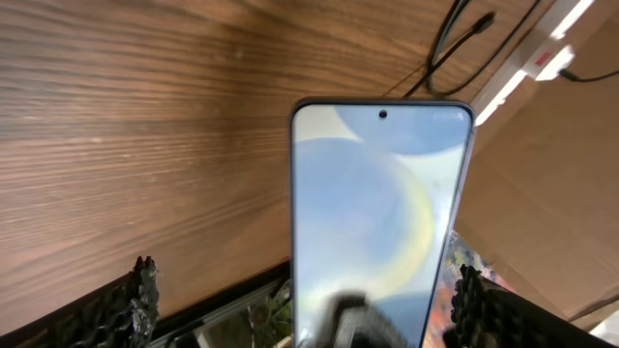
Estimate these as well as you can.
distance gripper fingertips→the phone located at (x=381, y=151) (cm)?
roughly 6.3 cm
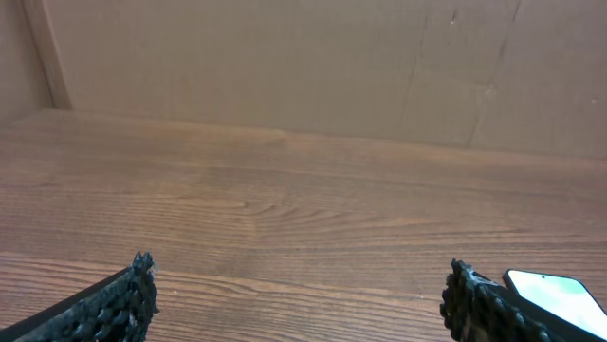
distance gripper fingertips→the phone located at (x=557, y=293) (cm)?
roughly 33.6 cm
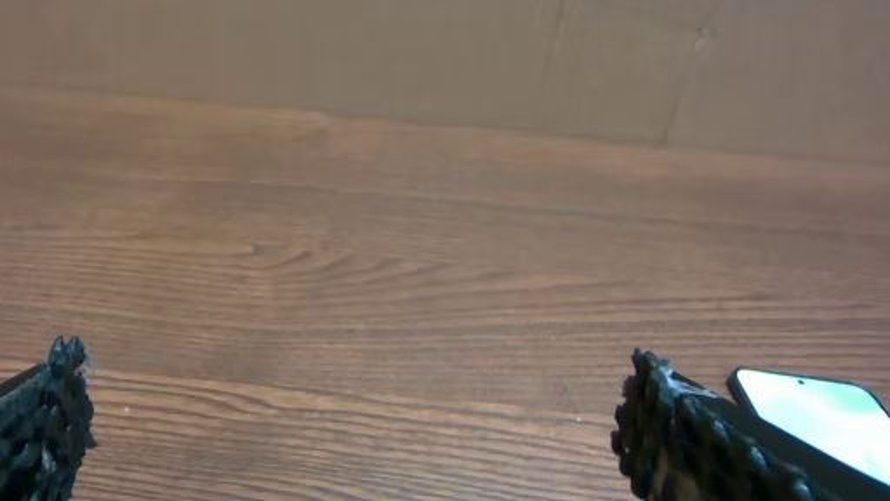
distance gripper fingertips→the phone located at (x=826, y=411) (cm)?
roughly 33.6 cm
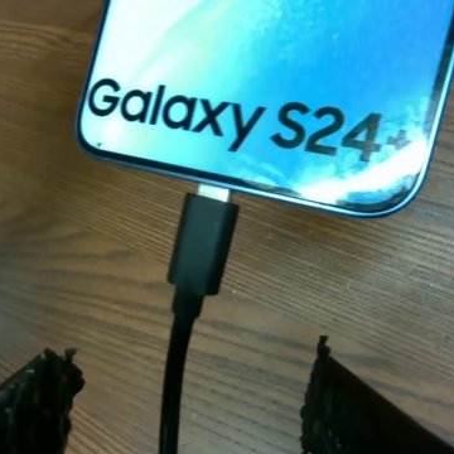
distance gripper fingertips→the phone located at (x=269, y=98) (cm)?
roughly 6.6 cm
